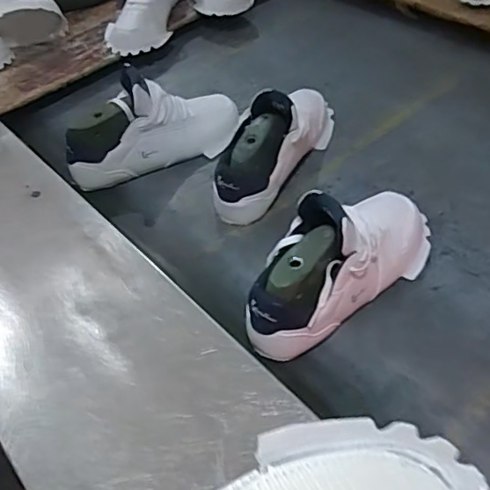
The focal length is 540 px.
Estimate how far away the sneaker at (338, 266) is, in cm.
59.3
